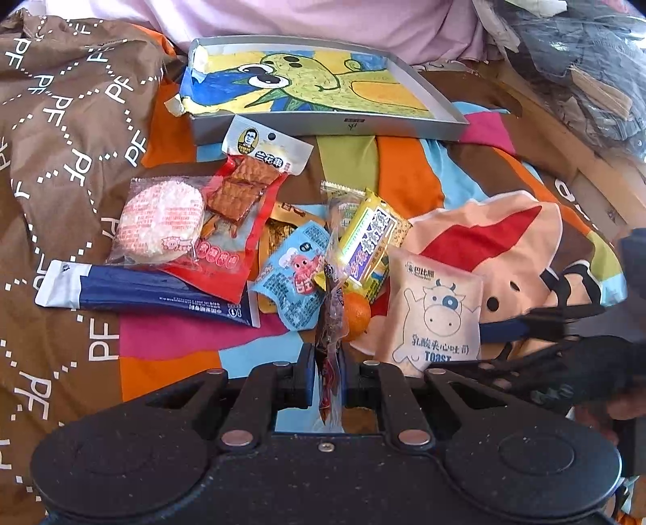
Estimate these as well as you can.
The grey box lid at 323,85: less than 50 centimetres from camera? Return a boolean. True
Can you tell how far the red packet at 238,226 is from the camera? A rough figure will do. 24 centimetres
Work out how far the colourful bedspread at 170,339 is from the camera's viewpoint. A rough figure will do. 19 centimetres
How much farther into the scene does the orange at 357,315 lie than the thin dark-red snack packet at 330,323? A rough figure will do. 6 centimetres
Which one is deeper in the image, the long dark blue tube at 149,291 or the yellow cracker pack at 370,238? The yellow cracker pack
Which would the camera see as farther away: the beige toast packet at 434,319 or the spot at pixel 135,341? The beige toast packet at 434,319
depth of the round pink cake at 162,220
A rough figure will do. 20 centimetres
Could you estimate how far the light blue pouch at 297,275 is from the camera? A rough figure will do. 23 centimetres
